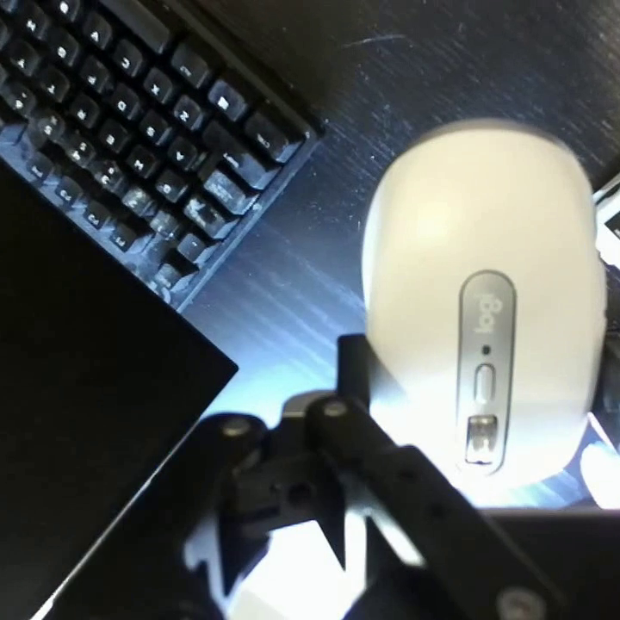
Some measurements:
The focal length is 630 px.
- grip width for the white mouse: 6 centimeters
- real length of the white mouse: 9 centimeters
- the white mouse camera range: 14 centimeters
